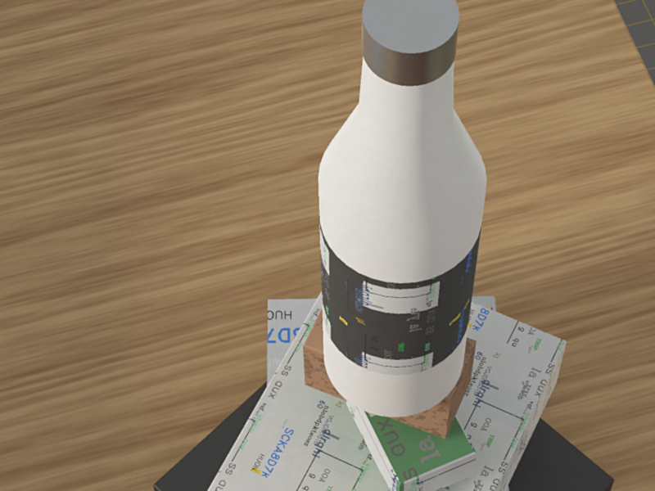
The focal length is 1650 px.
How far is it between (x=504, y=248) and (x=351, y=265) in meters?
0.357

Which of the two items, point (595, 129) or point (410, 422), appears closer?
point (410, 422)

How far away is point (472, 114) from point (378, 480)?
30.9cm

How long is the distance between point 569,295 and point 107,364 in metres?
0.260

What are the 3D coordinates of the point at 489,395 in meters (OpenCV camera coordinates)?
(0.075, 0.070, 0.770)

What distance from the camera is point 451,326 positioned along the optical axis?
0.639 metres

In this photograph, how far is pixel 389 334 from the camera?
24.73 inches

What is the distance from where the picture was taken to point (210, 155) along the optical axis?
3.199ft

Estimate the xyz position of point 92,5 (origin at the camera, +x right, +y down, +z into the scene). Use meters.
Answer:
(-0.147, -0.151, 1.033)

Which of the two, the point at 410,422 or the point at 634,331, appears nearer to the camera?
the point at 410,422

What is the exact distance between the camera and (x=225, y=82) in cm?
100.2

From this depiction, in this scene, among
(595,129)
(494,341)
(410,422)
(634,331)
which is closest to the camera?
(410,422)

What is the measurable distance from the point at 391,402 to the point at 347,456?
84 millimetres

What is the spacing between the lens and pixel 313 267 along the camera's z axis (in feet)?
3.068

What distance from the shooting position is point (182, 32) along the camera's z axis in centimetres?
102.2

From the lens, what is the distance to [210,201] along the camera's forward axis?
958 millimetres

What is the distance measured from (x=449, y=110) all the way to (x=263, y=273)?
0.404m

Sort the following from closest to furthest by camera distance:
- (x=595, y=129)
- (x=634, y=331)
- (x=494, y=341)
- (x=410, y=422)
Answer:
(x=410, y=422), (x=494, y=341), (x=634, y=331), (x=595, y=129)

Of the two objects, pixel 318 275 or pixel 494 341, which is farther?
pixel 318 275

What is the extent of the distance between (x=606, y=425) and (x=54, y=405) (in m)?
0.298

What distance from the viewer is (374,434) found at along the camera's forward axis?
73.2cm

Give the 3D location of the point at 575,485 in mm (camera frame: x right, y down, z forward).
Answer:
(125, 121, 827)

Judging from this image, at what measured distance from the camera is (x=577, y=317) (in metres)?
0.917
